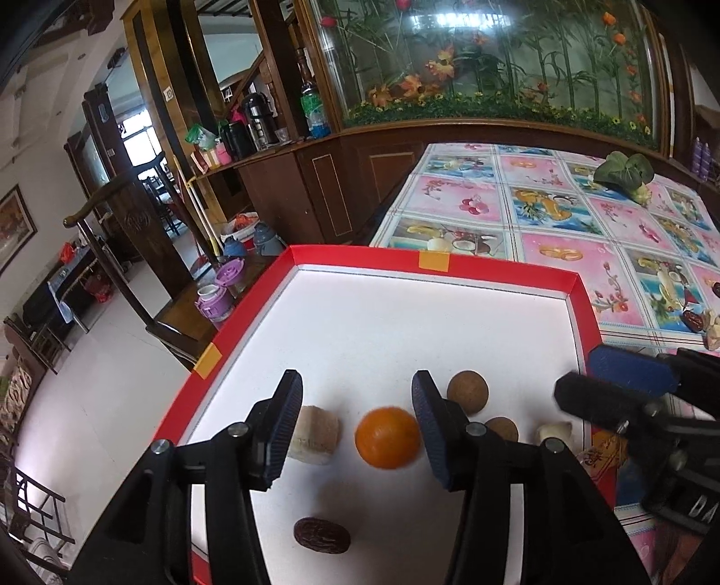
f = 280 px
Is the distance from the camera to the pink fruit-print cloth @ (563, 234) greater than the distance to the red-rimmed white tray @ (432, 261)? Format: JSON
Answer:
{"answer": true}
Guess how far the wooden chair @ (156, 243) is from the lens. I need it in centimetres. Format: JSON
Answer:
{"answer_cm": 76.4}
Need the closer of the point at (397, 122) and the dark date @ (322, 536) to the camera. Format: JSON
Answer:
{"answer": "dark date @ (322, 536)"}
